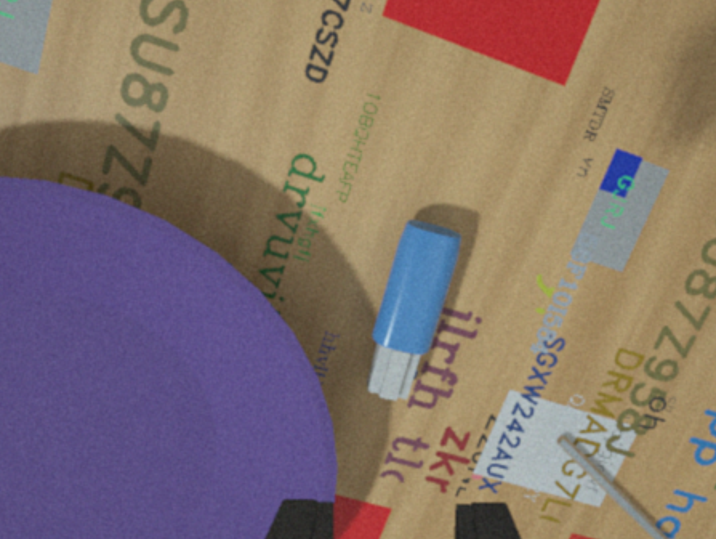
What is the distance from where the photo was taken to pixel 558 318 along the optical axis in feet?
0.710

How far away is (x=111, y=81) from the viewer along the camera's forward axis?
19.3 centimetres

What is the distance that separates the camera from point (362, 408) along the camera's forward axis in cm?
22.3

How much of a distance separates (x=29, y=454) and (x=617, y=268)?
0.177 meters

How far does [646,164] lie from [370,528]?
138 mm

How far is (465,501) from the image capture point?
23.4cm

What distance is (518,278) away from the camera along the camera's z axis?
212 mm

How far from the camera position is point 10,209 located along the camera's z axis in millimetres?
182

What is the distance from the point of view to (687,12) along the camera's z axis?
192 mm

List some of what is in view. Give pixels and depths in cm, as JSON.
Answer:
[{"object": "plate", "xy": [77, 435], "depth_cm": 21.8}, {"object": "plug", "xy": [412, 305], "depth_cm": 20.1}]

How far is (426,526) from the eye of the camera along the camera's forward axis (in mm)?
237

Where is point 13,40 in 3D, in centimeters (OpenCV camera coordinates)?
(-8.3, -5.5, 19.0)

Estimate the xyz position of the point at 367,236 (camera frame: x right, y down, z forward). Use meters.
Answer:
(0.003, -0.009, 0.207)
